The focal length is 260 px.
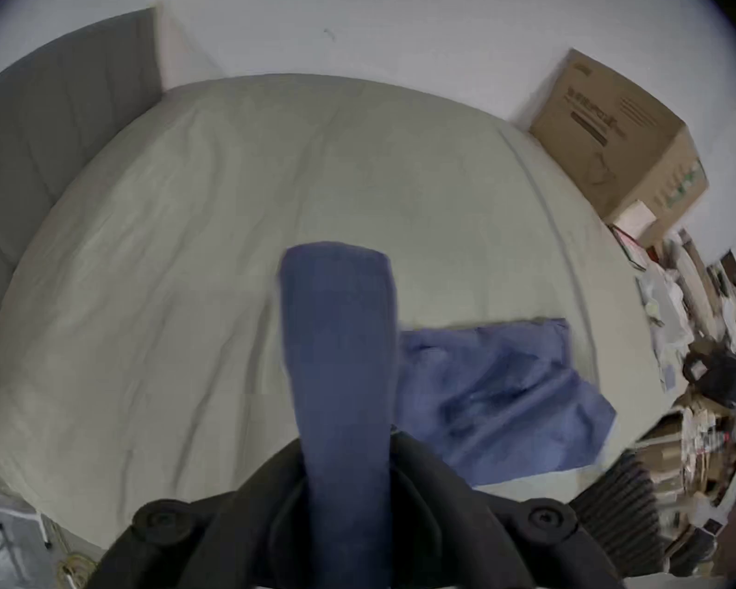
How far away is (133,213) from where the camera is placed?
264 millimetres

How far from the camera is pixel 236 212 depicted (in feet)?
0.97

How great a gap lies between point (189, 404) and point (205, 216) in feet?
0.75

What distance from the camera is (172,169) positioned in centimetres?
32.4

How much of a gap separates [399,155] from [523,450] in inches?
19.06

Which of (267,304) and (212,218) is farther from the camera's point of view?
(212,218)

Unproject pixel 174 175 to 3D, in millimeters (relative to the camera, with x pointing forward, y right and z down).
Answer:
(316, -303, -195)

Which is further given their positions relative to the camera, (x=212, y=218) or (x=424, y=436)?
(x=212, y=218)

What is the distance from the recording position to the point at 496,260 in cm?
35.2

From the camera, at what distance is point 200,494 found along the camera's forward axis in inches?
5.62

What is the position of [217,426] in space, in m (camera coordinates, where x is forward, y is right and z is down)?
(0.176, -0.123, 0.108)

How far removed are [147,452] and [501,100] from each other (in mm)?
1382

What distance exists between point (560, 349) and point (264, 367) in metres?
0.35

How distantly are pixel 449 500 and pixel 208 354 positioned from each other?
0.23m

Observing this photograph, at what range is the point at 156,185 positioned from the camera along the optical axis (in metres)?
0.30

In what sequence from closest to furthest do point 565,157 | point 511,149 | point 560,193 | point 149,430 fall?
1. point 149,430
2. point 560,193
3. point 511,149
4. point 565,157

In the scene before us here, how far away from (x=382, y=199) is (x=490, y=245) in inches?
6.81

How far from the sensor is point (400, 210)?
358 millimetres

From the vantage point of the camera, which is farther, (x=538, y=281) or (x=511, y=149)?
(x=511, y=149)

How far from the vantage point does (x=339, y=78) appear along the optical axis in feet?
2.32

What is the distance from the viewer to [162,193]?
11.50 inches

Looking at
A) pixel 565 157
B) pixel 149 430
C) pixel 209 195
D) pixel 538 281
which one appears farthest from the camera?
pixel 565 157

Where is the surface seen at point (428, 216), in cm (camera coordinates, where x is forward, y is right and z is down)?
(36.5, 8.7, -11.2)
